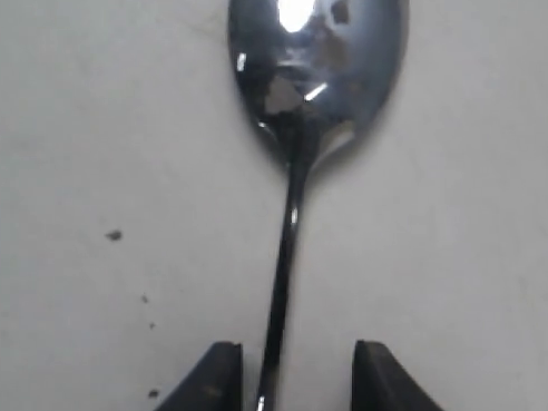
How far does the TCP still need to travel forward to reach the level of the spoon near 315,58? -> 0.7in
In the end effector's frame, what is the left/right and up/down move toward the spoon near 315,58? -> 0.1in right and 2.6in up
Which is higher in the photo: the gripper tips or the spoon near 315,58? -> the spoon near 315,58
